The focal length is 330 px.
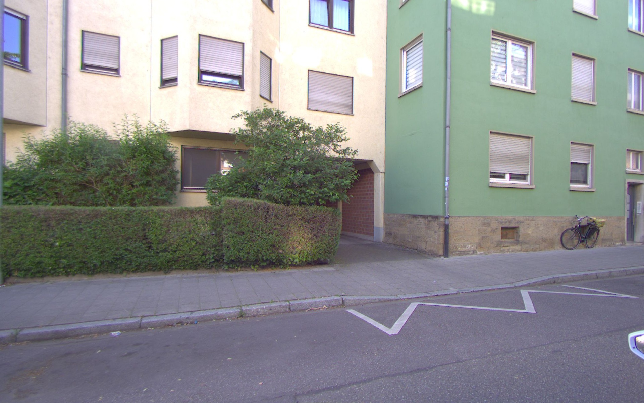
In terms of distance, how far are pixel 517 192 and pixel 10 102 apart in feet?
45.9

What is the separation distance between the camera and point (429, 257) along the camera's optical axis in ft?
29.5

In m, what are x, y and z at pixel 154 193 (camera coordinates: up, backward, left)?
(0.23, -7.57, 3.89)

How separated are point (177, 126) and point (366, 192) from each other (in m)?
7.09

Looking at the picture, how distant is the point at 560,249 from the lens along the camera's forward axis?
1072cm

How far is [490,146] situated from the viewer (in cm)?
1025

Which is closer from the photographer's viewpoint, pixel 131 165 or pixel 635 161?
pixel 131 165

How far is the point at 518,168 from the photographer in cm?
1071

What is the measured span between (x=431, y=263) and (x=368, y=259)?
5.23 feet

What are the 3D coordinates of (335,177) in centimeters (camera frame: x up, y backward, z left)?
(58, -766, -26)

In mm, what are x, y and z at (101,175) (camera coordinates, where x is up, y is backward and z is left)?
(579, -7078, 4775)

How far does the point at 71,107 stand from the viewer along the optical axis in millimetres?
8573

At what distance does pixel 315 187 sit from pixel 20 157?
7405 mm

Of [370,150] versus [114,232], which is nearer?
[114,232]

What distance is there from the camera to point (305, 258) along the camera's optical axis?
758cm

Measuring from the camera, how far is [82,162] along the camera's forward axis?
7.03m

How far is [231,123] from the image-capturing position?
29.9ft

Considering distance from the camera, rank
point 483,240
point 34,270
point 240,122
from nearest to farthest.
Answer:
point 34,270 → point 240,122 → point 483,240

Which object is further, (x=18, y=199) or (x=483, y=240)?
(x=483, y=240)

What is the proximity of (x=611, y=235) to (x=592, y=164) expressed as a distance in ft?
9.09

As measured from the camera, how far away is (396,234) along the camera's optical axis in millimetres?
11234

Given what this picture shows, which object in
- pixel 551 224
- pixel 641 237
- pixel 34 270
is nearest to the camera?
pixel 34 270

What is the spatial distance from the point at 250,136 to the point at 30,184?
461 cm
